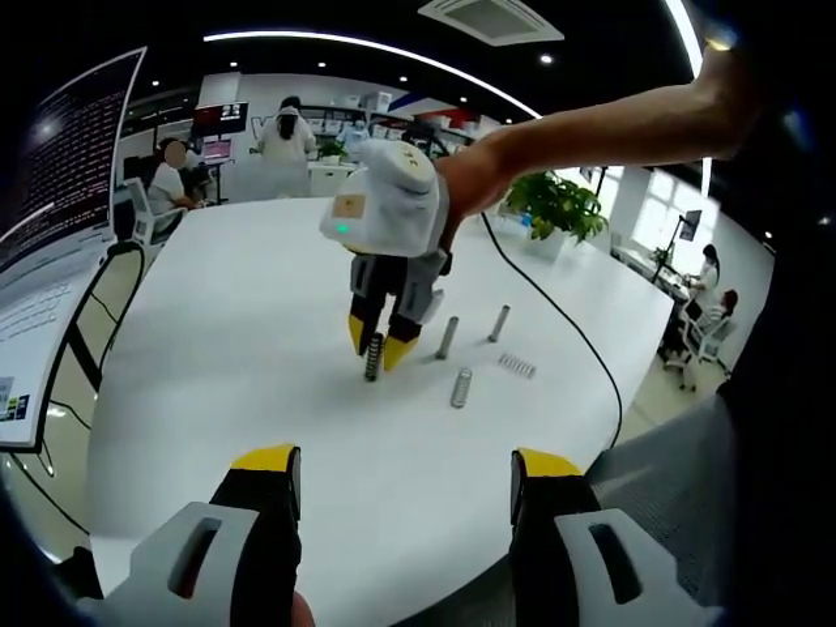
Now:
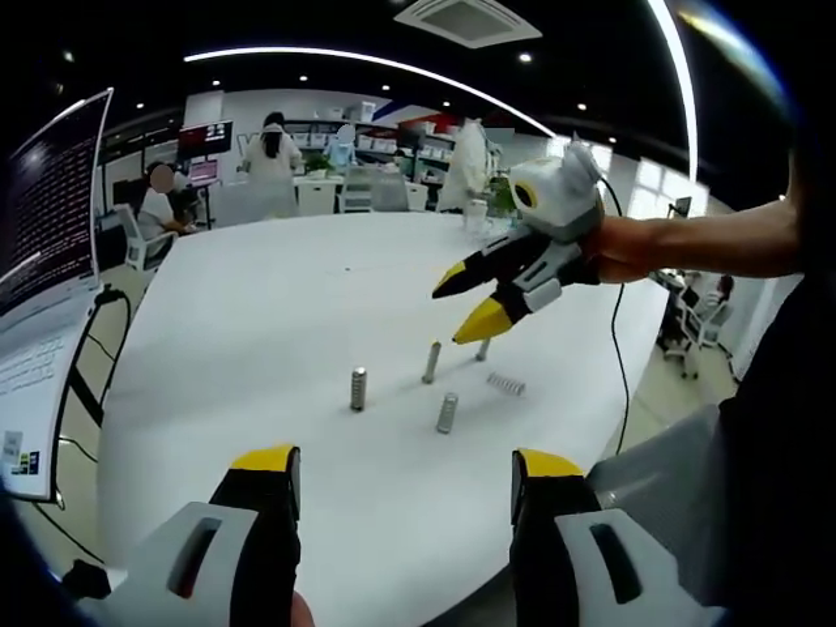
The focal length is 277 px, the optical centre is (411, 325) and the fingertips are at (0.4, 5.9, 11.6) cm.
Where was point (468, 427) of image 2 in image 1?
[479, 405]
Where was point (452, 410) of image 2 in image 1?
[466, 385]
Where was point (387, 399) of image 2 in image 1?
[400, 372]
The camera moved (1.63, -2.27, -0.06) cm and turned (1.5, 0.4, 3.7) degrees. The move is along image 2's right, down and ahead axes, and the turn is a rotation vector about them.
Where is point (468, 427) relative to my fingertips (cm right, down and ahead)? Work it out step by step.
Match in image 1: (479, 405)
Lens distortion: too large to triangulate
Depth by eye ≈ 29.3 cm
Right of the camera ≈ 6.4 cm
Down from the camera ≈ 11.5 cm
From the fingertips = (right, down, depth) - fingertips = (6.4, 11.5, 29.3) - (0.4, 5.9, 11.6) = (6.0, 5.6, 17.7) cm
Between the fingers? no
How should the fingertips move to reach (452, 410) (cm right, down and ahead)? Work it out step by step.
Match in image 1: (466, 385)
Lens distortion: too large to triangulate
Depth by eye ≈ 30.1 cm
Right of the camera ≈ 4.7 cm
Down from the camera ≈ 9.6 cm
From the fingertips = (right, down, depth) - fingertips = (4.7, 9.6, 30.1) - (0.4, 5.9, 11.6) = (4.3, 3.7, 18.5) cm
Between the fingers? no
